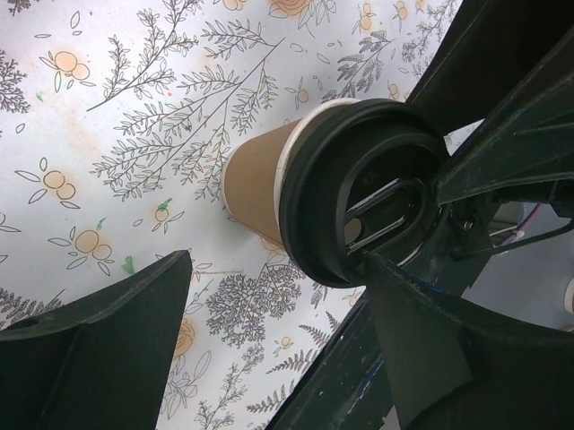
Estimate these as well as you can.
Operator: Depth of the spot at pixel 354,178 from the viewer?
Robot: 12.8 centimetres
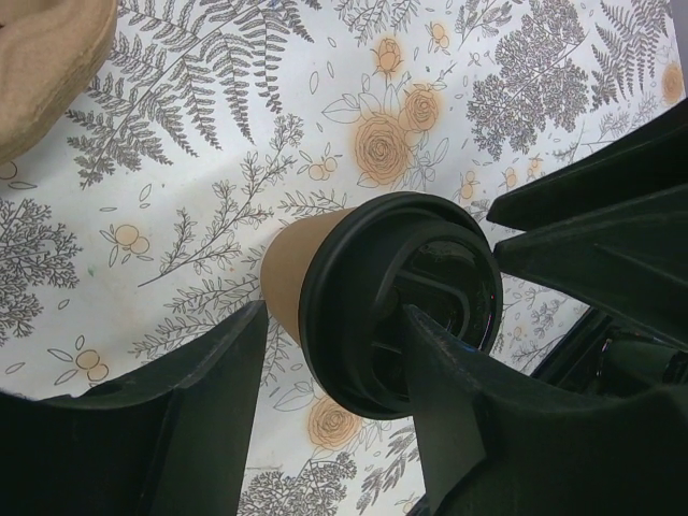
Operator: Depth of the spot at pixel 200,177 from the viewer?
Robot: 21.2 centimetres
